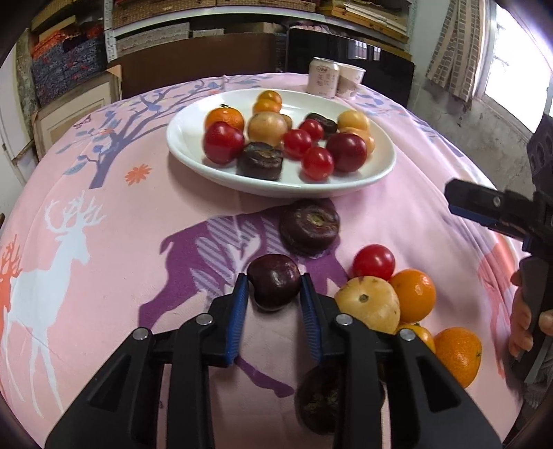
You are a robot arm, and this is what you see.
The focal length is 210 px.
from the camera's view, the dark plum located at (x=274, y=280) is, relative to the white plate located at (x=380, y=173), on the left.
For the white plate located at (x=380, y=173) versus the dark plum located at (x=274, y=280) in the camera frame, the vertical direction is up.
